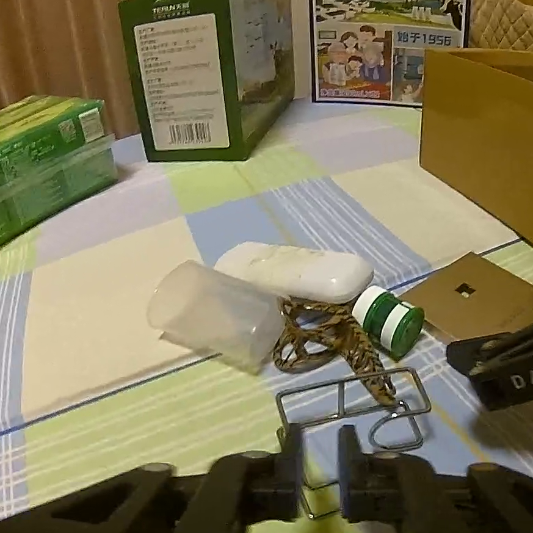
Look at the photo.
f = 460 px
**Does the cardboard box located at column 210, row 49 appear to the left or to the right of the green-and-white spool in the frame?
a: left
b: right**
a

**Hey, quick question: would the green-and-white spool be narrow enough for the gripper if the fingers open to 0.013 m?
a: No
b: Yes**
a

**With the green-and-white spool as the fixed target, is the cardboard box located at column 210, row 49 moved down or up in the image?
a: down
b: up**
a

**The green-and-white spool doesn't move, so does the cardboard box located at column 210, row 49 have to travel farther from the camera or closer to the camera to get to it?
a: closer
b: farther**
a

